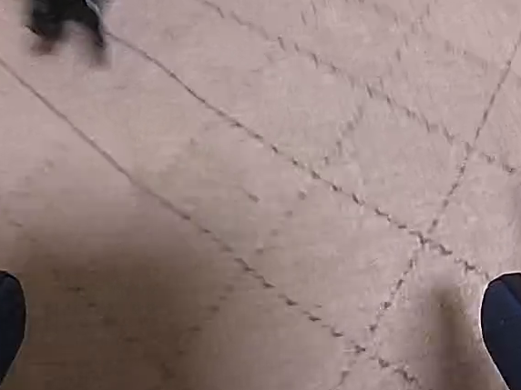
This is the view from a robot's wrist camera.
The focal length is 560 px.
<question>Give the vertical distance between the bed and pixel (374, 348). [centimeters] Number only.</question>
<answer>0</answer>
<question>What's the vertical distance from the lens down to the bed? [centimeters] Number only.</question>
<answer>13</answer>
